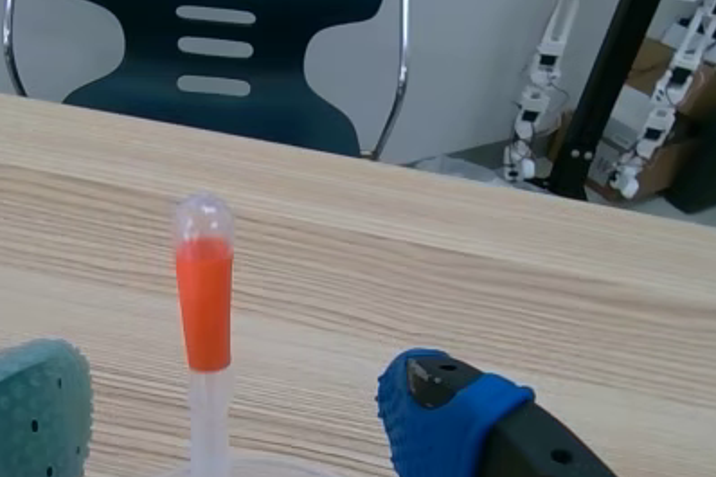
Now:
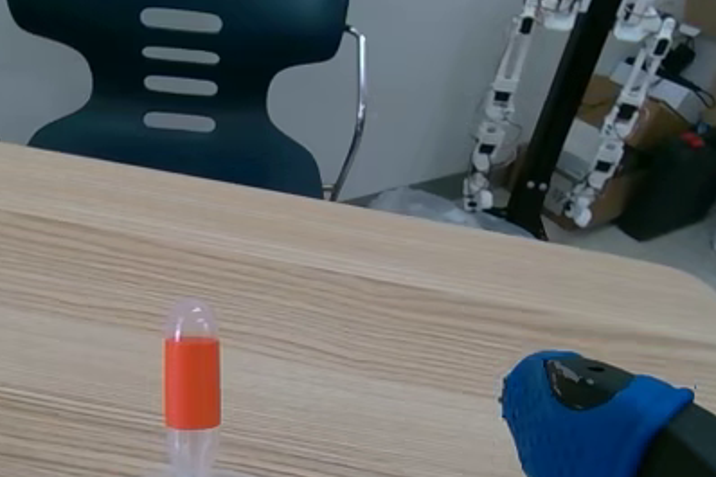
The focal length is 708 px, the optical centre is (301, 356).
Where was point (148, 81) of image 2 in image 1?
[182, 43]
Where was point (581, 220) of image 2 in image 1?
[628, 191]
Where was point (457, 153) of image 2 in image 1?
[499, 120]
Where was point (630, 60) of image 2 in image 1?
[685, 21]
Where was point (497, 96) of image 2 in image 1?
[543, 59]
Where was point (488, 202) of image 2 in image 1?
[530, 171]
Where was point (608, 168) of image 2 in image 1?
[658, 136]
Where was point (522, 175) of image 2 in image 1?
[566, 144]
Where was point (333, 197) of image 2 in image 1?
[375, 161]
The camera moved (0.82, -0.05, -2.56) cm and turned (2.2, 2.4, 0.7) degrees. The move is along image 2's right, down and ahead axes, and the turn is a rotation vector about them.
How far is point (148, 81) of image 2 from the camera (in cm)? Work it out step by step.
In image 1: (182, 43)
Lens distortion: small
Without the rotation = (182, 43) rotated by (-2.2, -2.4, -0.7) degrees = (150, 74)
Parallax in y = 74 - 81 = -7 px, too small to triangulate
Estimated depth ≈ 104.5 cm
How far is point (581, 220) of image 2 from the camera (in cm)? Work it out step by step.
In image 1: (628, 191)
Lens distortion: small
Without the rotation = (628, 191) rotated by (-2.2, -2.4, -0.7) degrees = (588, 218)
Parallax in x = 588 - 581 = 7 px, too small to triangulate
Estimated depth ≈ 164.3 cm
